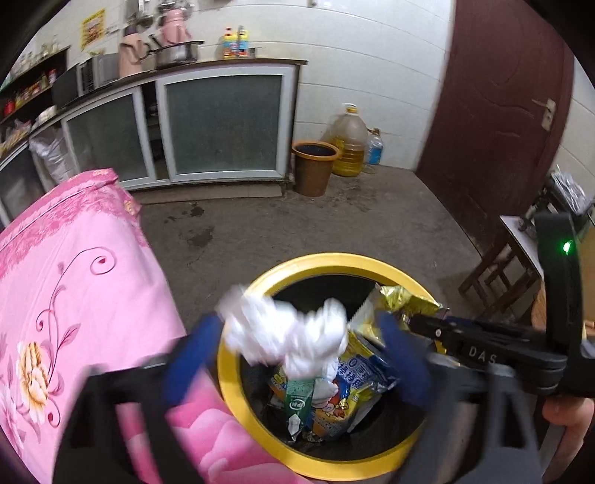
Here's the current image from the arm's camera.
<question>How far away from the viewer does pixel [126, 114] sit, in millimeters? Answer in a sentence.</question>
<answer>Seen from the camera, pixel [126, 114] lies at a depth of 727 mm.</answer>
<question>Which object lies further away from the lens, pixel [377, 216] or pixel [410, 161]? Answer in a sentence.</question>
<answer>Comparing how far pixel [377, 216] and pixel [410, 161] are from the camera, the farther is pixel [410, 161].</answer>
<question>What's the z-distance of pixel [212, 156] from the camera, in millimeters? Answer in a sentence.</question>
<answer>Pixel [212, 156] has a depth from the camera of 1006 mm.</answer>
